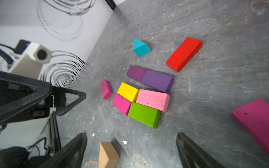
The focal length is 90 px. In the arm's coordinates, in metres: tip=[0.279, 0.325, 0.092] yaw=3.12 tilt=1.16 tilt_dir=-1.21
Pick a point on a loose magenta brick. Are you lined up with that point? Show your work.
Loose magenta brick: pixel (105, 89)
Going straight down, the gripper lands at: (167, 140)
Error right in the image ~ -0.154 m
Error up in the image ~ 0.128 m
Image right, in the arm's axes = (cos(yaw), sin(yaw)) = (cos(3.12), sin(3.12)) = (-1.000, 0.022)
Image up, in the arm's axes = (-sin(yaw), cos(yaw)) = (-0.022, -1.000)
Move = error right * image right + error up * image up = -0.154 * (-1.000, 0.022) + 0.128 * (-0.022, -1.000) = (0.151, -0.131) m
Target = tip + move = (0.279, 0.325) + (0.151, -0.131) = (0.430, 0.194) m
Length of the move = sqrt(0.151**2 + (-0.131)**2) = 0.200 m
Lined up (within 0.02 m)? 0.200 >= 0.02, so no
